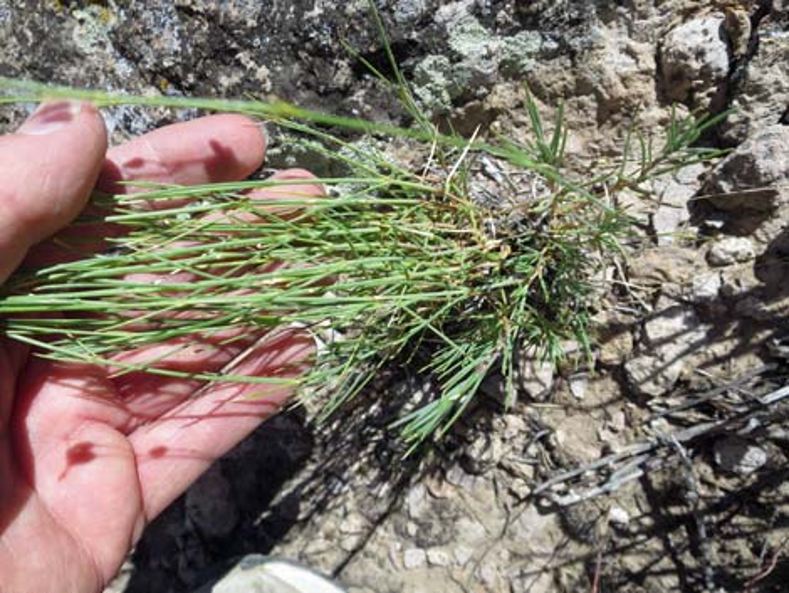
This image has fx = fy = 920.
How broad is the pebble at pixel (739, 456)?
About 13 mm.
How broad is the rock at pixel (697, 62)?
About 25 mm.
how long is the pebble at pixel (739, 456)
About 21 mm.
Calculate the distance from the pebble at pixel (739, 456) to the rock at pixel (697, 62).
About 150 mm.
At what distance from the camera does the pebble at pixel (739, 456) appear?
About 353 mm.
